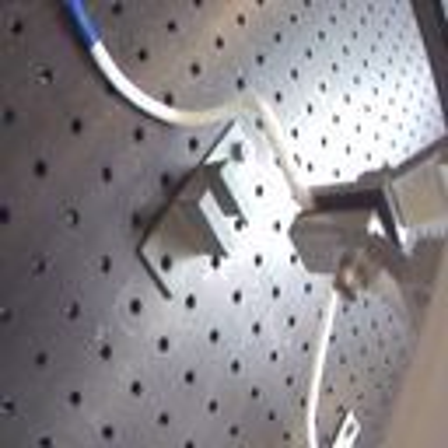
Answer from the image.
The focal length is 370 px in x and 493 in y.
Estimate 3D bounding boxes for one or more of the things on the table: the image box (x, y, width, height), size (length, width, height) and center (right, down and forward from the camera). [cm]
- gray metal bracket: [140, 126, 130, 172]; [9.6, 3.3, 2.8]; [-0.1, -1.0, 20.4] cm

